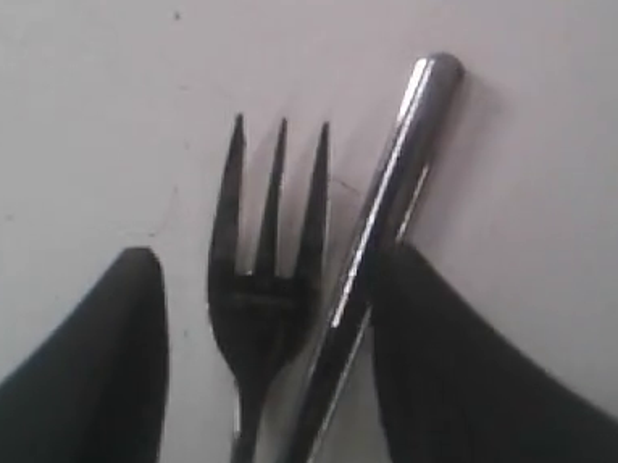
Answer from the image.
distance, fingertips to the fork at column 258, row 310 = 3 cm.
